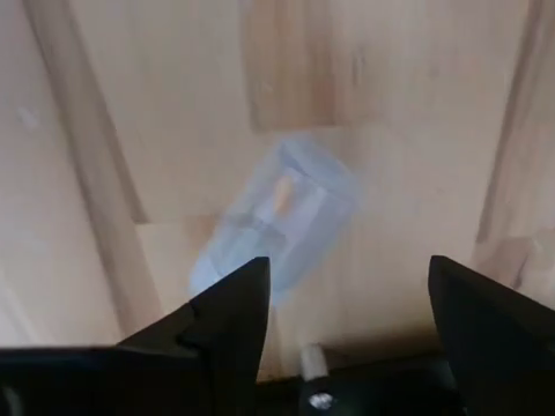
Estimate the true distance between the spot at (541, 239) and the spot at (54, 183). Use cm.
19.7 cm.

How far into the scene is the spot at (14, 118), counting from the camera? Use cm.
12.0 cm.

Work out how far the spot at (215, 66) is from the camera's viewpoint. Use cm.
11.6 cm.

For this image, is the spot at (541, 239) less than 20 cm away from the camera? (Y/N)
Y.

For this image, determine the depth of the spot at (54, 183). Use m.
0.131 m.

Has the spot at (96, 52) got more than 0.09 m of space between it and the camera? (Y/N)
Y.

